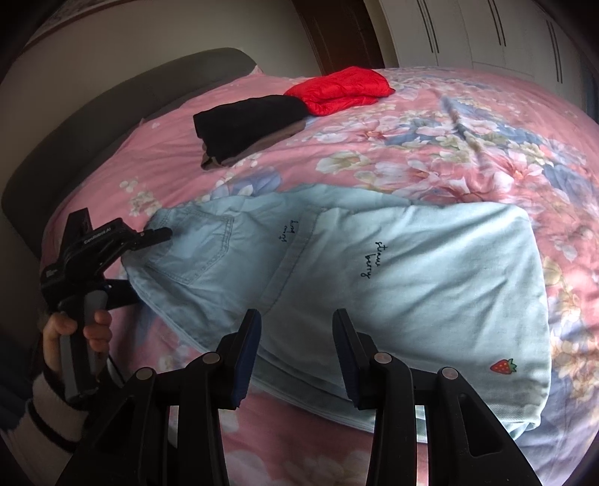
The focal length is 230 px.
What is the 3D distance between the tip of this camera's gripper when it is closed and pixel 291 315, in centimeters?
3.9

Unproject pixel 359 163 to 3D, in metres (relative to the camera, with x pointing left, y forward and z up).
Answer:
(-0.082, 0.288, 0.127)

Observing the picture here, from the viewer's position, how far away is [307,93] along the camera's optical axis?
0.431m

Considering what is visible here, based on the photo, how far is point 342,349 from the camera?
93 millimetres

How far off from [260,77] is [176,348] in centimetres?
138.3

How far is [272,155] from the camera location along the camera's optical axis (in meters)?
0.387

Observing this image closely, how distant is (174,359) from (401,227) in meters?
0.225

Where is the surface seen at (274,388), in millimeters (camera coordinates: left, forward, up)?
(15, 126, -82)

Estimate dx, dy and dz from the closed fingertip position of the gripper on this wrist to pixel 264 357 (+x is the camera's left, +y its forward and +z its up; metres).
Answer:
(0.025, 0.018, -0.033)

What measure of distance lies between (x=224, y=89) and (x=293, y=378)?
3.751 ft

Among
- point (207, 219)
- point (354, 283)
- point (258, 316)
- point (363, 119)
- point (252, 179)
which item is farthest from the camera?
point (363, 119)

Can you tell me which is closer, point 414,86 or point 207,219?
point 207,219

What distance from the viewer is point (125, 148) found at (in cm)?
57.0

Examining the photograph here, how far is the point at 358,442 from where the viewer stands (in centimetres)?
9.3

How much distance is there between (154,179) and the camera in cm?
47.5

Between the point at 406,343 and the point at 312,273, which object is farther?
the point at 312,273

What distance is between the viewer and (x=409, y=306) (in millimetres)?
141

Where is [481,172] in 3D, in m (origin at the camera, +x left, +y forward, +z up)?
(-0.222, 0.202, 0.103)

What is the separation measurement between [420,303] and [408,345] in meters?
0.031

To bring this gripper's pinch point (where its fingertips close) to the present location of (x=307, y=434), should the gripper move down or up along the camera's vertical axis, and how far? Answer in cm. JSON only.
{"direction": "down", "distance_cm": 6.7}

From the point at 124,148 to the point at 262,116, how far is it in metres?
0.562

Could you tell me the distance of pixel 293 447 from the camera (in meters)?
0.102

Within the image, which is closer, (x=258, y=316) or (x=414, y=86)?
(x=258, y=316)

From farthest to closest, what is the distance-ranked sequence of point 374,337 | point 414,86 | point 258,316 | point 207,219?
point 414,86 > point 207,219 > point 374,337 > point 258,316

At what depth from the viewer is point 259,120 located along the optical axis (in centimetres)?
42.5

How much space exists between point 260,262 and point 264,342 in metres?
0.080

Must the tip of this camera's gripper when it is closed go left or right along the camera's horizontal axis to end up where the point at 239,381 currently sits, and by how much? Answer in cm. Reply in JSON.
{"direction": "left", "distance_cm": 2.2}
